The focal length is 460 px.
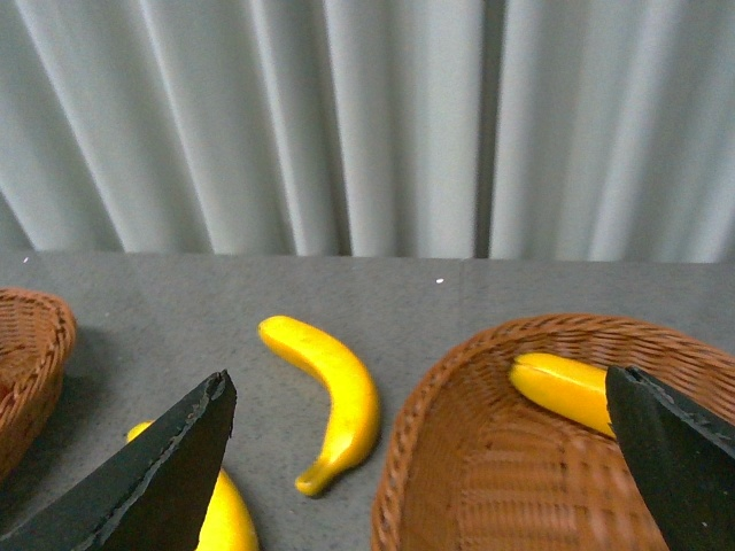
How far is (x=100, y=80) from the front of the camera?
0.526 metres

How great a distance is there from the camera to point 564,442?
318mm

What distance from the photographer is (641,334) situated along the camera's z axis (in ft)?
1.074

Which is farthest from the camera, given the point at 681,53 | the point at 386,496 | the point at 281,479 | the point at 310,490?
the point at 681,53

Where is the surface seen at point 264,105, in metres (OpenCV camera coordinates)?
(-0.118, -0.201, 0.521)

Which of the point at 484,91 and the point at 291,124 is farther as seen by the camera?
the point at 291,124

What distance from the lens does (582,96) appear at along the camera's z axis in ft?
1.521

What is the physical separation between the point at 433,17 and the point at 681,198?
1.109ft

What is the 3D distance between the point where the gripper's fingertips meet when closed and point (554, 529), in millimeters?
237

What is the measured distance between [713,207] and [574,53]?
0.753 ft

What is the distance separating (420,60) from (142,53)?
0.321 metres

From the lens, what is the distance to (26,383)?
342 mm

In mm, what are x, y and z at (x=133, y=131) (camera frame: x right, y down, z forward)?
(-292, -186, 565)

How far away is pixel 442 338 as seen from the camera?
1.451 ft

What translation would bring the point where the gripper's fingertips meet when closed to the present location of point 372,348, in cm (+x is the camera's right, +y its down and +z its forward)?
(-0.4, 4.2, 33.8)

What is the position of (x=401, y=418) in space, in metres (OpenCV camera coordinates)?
(0.021, 0.086, 0.286)

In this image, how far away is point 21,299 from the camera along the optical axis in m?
0.456

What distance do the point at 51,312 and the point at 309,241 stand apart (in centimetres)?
29.0

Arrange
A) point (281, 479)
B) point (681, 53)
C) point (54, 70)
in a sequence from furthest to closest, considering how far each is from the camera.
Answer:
1. point (54, 70)
2. point (681, 53)
3. point (281, 479)

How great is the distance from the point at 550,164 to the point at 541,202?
0.149ft

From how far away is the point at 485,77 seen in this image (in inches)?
18.01

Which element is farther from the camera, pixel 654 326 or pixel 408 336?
pixel 408 336

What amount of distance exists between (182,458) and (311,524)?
0.827 feet

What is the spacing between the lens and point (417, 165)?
1.765 feet

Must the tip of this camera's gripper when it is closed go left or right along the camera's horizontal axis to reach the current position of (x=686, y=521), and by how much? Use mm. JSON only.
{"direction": "right", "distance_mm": 47}

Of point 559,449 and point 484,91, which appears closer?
point 559,449

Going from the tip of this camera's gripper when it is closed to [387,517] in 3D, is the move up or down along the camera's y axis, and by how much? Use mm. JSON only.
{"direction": "down", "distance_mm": 99}
